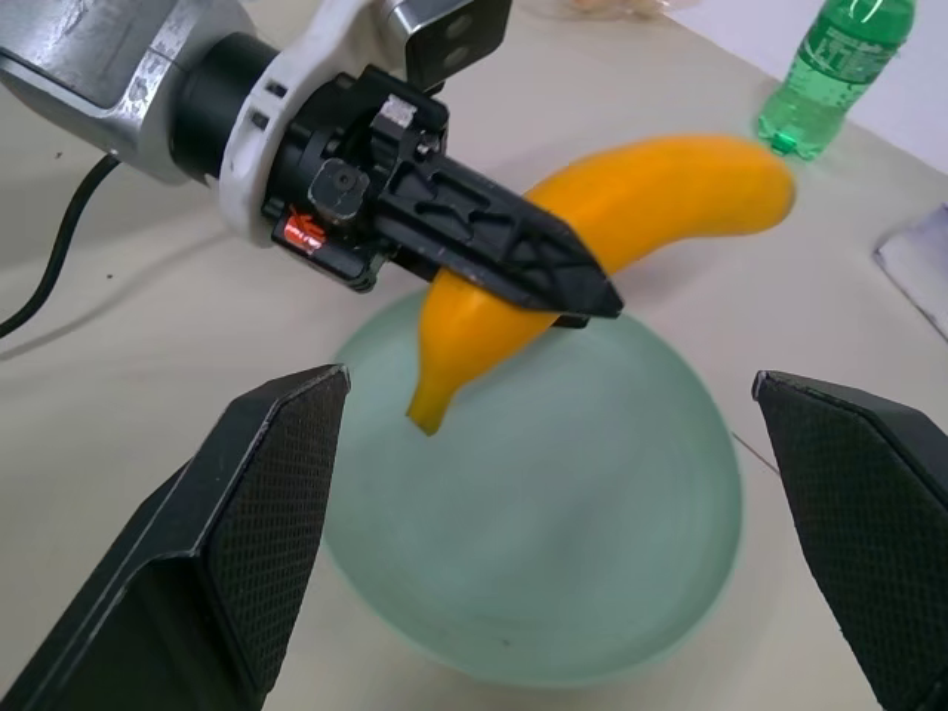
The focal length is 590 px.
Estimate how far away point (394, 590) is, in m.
0.220
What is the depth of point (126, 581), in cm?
5.5
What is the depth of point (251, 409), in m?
0.076
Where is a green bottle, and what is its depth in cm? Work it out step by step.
Location: (825, 67)
Edge pixels: (798, 48), (867, 89)
Apparent span = sqrt((867 - 798)^2 + (89 - 48)^2) = 80 px
Physical span: about 6.0 cm
Depth = focal length * physical span / apparent span = 590 * 6.0 / 80 = 44.2 cm
